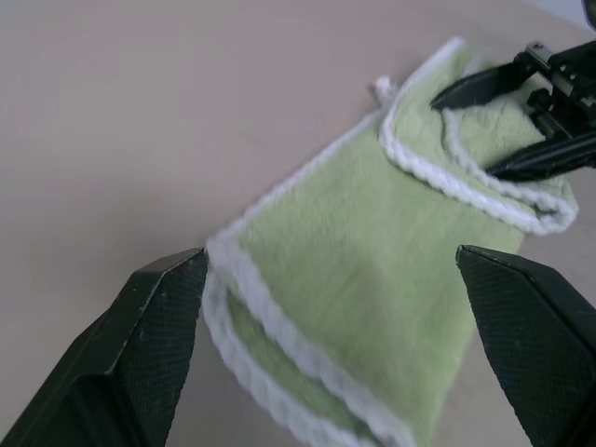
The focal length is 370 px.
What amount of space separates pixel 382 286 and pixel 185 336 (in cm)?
9.9

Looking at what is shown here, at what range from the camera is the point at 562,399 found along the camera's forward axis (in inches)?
2.47

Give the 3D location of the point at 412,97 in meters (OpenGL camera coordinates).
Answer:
(0.072, 0.080, -0.230)

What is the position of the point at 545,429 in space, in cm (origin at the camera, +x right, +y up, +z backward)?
(4.5, -3.8, -6.7)

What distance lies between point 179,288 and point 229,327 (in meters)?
0.060

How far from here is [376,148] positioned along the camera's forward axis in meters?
0.214

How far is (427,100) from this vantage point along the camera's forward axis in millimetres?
235

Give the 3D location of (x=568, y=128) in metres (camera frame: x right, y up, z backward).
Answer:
(0.157, 0.056, -0.211)

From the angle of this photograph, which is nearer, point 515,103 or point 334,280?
point 334,280

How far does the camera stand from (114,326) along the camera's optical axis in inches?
2.47

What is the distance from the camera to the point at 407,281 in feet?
0.548

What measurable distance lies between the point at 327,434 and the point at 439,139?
17.7cm

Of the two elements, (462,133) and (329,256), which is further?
(462,133)

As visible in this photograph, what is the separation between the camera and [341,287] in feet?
0.514

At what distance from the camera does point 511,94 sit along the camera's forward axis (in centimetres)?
24.5

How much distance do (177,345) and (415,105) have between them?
20.7cm

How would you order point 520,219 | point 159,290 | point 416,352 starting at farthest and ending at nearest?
1. point 520,219
2. point 416,352
3. point 159,290

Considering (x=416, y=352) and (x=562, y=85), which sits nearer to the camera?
(x=416, y=352)

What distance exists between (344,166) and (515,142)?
0.113 meters

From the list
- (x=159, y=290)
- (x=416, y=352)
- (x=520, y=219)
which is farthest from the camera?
(x=520, y=219)

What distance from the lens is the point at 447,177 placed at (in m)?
0.204

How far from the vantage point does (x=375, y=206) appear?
189 millimetres

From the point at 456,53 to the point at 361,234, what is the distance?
0.170 m
